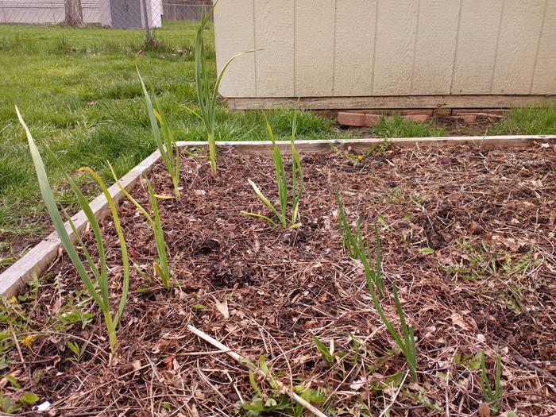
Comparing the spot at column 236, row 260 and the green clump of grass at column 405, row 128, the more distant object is the green clump of grass at column 405, row 128.
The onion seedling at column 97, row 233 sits one hundred twenty-two centimetres from the camera.
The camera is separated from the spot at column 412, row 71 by two hundred seventy-one centimetres.
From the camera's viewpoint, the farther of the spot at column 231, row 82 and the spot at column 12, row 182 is the spot at column 231, row 82.
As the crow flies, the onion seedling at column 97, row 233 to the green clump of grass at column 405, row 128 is one hundred fifty-seven centimetres.
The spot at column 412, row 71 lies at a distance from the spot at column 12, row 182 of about one hundred sixty-six centimetres.
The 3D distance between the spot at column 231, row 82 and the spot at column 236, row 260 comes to one hundred forty-two centimetres.
